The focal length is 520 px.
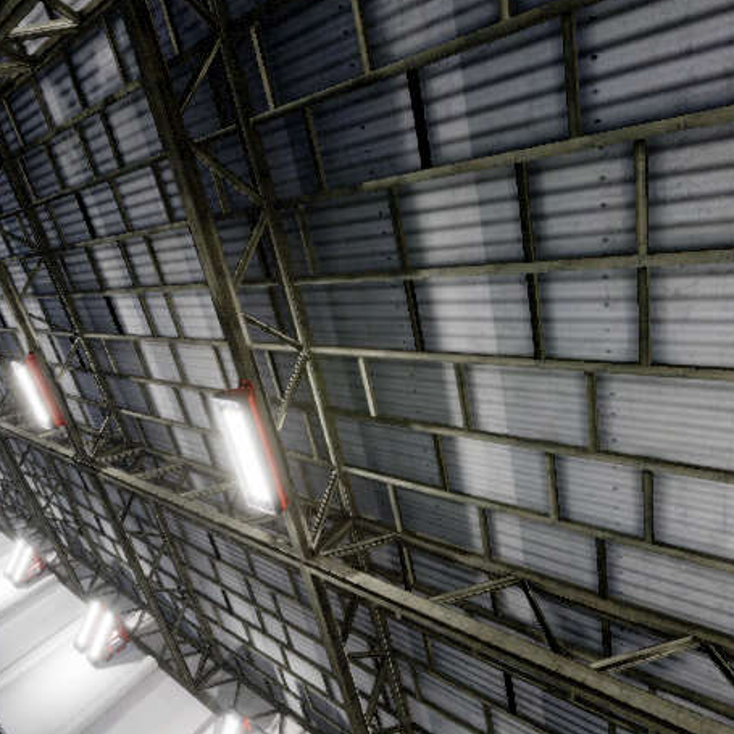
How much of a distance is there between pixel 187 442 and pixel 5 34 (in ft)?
23.7

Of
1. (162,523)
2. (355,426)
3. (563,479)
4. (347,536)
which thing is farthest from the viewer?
(162,523)

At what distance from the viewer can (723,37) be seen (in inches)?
130

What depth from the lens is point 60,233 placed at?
10.8 metres

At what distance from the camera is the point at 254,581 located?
11569 millimetres

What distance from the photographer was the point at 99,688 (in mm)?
15730

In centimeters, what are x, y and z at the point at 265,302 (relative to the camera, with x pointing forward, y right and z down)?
(749, -144, -92)

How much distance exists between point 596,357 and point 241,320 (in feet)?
13.0

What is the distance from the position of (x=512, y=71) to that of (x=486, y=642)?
5.48m

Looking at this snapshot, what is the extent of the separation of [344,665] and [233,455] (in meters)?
4.09

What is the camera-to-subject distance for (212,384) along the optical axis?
30.9 ft

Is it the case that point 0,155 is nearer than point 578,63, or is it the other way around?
point 578,63

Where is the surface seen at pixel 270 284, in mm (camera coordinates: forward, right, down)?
(7146, -1307, -1116)

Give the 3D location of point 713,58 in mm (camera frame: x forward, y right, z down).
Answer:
(3364, 2311, -2045)

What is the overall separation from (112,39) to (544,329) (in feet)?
23.1

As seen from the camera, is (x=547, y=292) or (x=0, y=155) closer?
(x=547, y=292)

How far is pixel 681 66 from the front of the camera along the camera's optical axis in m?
3.49

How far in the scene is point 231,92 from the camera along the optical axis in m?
6.08

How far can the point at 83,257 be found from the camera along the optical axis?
10729 millimetres

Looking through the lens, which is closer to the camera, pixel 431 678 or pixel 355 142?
pixel 355 142

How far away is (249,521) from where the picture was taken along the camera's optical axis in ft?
28.2

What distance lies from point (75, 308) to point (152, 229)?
15.6 ft

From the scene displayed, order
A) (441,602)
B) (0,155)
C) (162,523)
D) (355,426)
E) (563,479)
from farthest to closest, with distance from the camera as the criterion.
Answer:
(162,523)
(0,155)
(355,426)
(441,602)
(563,479)
